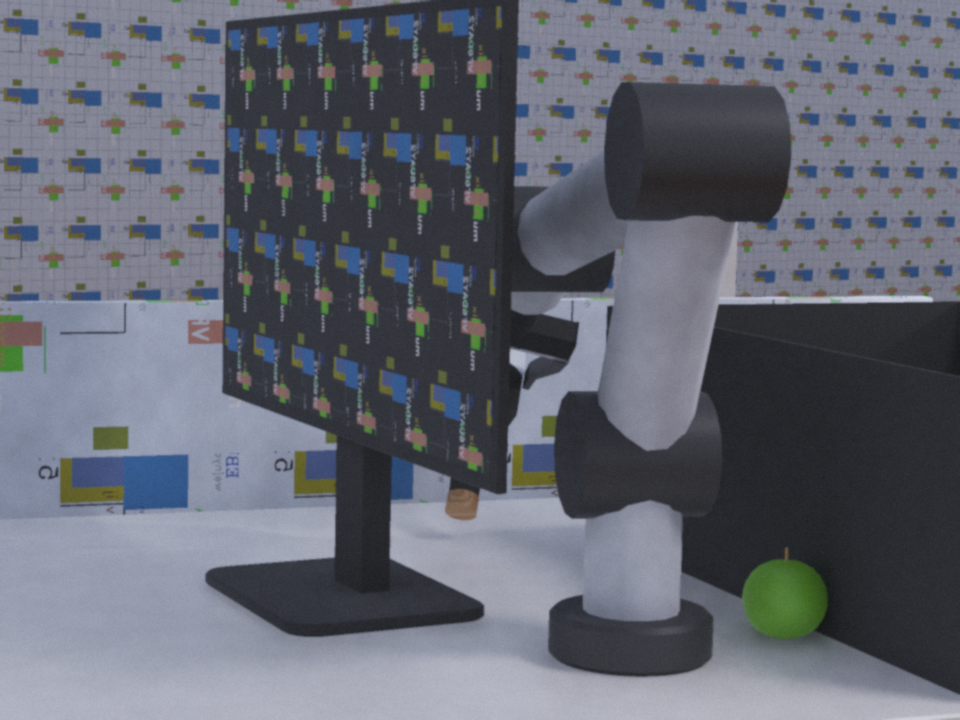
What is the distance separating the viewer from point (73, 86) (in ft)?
14.856

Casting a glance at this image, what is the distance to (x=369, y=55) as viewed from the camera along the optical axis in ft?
5.130

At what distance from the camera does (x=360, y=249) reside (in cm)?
159.0

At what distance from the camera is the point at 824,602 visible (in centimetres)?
154.8

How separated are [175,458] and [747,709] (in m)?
0.804

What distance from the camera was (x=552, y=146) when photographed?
5328mm

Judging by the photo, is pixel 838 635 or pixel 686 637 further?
pixel 838 635

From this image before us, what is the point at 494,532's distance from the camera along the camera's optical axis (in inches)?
76.60

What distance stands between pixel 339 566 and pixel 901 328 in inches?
26.77

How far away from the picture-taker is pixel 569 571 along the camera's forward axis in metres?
1.782

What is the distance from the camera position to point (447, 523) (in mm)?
1984

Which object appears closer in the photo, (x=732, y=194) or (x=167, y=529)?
(x=732, y=194)

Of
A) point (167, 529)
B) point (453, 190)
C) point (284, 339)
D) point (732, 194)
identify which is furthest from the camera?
point (167, 529)

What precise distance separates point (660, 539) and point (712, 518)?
28.6 cm

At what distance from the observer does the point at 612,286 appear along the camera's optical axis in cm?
549.7

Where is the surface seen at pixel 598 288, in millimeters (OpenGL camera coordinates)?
(102, 62, -1756)

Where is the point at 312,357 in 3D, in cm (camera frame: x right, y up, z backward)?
(-13.8, 0.2, -168.5)

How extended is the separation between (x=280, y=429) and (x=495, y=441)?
2.189 ft

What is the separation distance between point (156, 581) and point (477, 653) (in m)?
0.342

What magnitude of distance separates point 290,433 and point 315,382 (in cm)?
36.2

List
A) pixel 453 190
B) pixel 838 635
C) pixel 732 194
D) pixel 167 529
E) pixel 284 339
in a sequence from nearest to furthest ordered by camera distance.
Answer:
pixel 732 194 < pixel 453 190 < pixel 838 635 < pixel 284 339 < pixel 167 529

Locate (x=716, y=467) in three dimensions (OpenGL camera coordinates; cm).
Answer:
(16.8, -7.6, -144.9)

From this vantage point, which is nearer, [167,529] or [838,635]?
[838,635]
